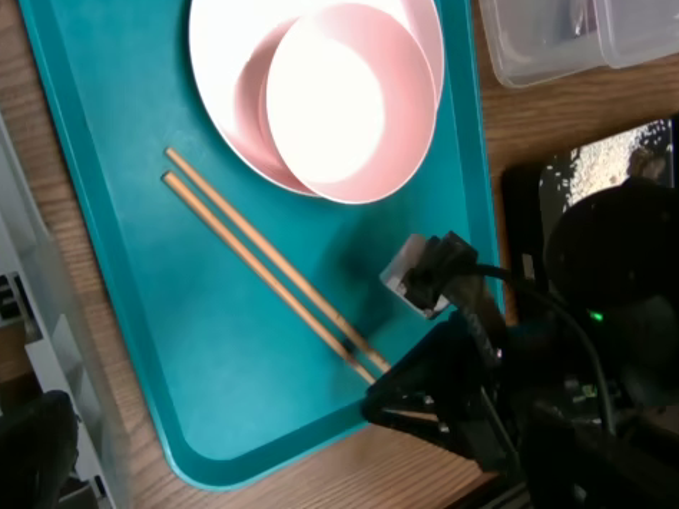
Lining the jaws up with the round white plate near x=239, y=22 requires a translation of 3.8 centimetres to the left and 7.4 centimetres up.
To line the gripper up with the pink bowl near x=351, y=101 in its own frame, it must move 2.3 centimetres up.
The z-distance from the camera to the round white plate near x=239, y=22 is 28.8 centimetres.
Aligning the TCP with the pink bowl near x=351, y=101 requires a shift to the right.
